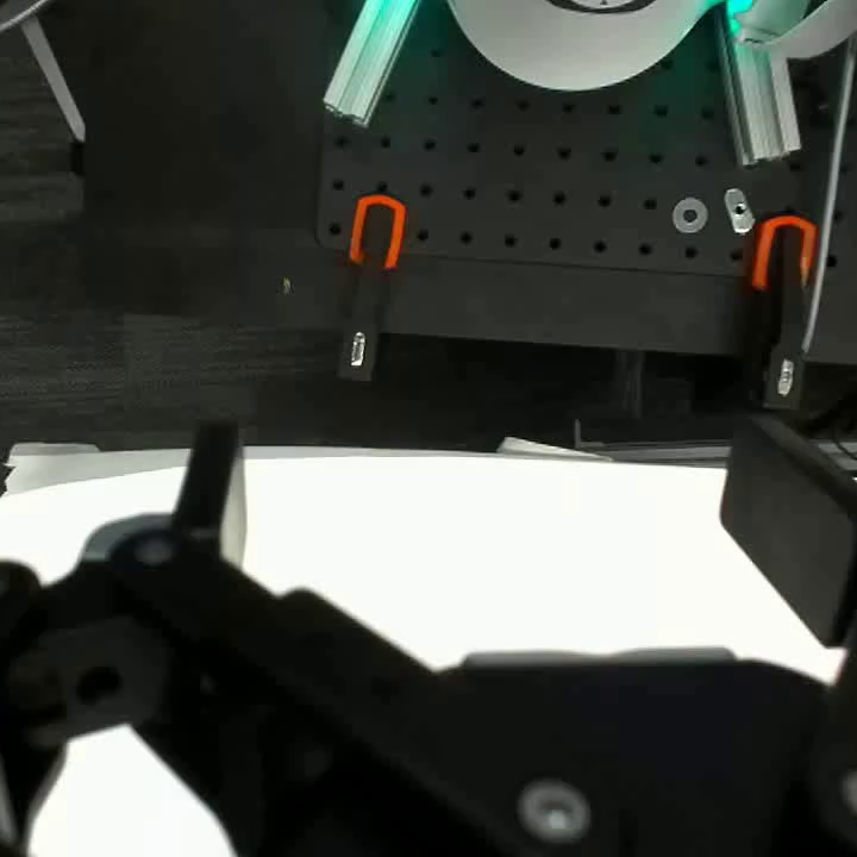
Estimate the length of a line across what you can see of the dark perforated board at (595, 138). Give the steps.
Real span ≈ 29.5 cm
Opposite edges: (327, 121), (828, 154)
Apparent span = √((828 − 327)² + (154 − 121)²) = 502 px
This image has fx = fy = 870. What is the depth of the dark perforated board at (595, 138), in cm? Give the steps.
Distance = focal length × real span / apparent span = 870 × 29.5 / 502 = 51.1 cm
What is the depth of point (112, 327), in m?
1.389
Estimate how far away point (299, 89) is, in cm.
54.0
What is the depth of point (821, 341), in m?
0.525
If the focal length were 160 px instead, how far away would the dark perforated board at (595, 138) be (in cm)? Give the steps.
Distance = focal length × real span / apparent span = 160 × 29.5 / 502 = 9.4 cm
